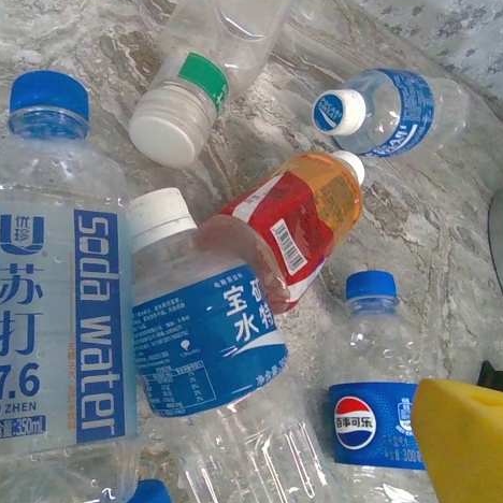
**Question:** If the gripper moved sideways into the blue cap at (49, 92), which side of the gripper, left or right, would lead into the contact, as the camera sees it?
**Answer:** Left.

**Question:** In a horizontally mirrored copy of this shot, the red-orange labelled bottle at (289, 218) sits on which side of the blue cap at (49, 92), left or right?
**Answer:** Left.

